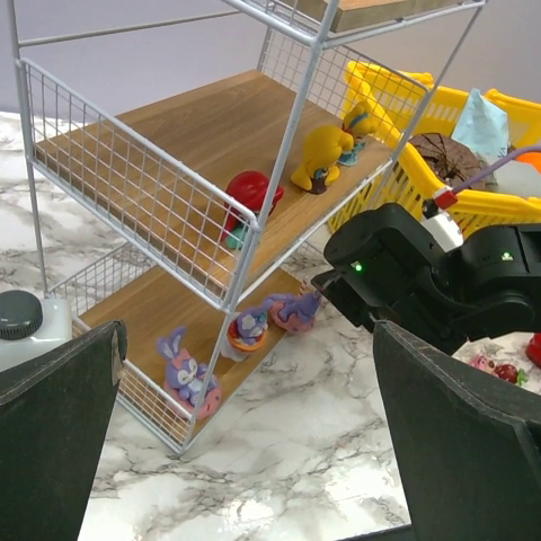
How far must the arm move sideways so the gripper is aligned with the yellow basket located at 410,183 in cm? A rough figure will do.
right: 18 centimeters
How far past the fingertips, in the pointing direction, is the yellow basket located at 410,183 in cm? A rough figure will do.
about 34 centimeters
